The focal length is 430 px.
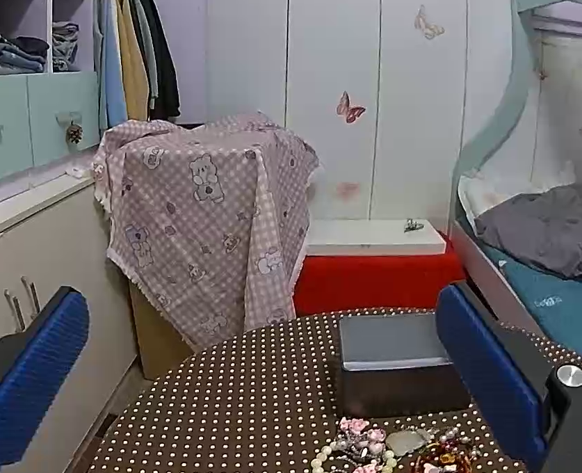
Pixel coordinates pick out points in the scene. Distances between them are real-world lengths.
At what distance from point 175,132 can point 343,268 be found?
78.8cm

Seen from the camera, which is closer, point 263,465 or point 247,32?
point 263,465

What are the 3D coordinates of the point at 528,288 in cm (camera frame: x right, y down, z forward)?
(72.9, 18.3, 117.5)

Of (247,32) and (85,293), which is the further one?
(247,32)

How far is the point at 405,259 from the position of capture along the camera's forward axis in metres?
1.614

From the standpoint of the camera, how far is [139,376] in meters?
1.407

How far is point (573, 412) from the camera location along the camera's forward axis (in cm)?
6.2

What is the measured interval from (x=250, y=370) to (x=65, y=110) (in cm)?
94.7

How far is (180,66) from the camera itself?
1620 millimetres

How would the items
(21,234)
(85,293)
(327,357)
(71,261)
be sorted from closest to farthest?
(327,357) < (21,234) < (71,261) < (85,293)

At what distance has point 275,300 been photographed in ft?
3.779

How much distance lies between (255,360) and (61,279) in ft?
2.235

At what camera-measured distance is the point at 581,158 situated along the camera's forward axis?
68.33 inches

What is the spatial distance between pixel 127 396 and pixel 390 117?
59.15 inches

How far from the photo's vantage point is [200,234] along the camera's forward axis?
118.1 cm

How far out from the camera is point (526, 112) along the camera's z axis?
168.8 cm

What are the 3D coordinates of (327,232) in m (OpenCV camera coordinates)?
(0.149, -0.015, 1.778)

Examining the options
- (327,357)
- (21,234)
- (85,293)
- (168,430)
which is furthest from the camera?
(85,293)

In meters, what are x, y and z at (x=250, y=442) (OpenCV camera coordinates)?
(-0.035, 0.198, 0.376)

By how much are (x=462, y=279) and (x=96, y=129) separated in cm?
144.1

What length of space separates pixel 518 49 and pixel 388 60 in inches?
24.26

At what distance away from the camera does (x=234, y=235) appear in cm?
116.7
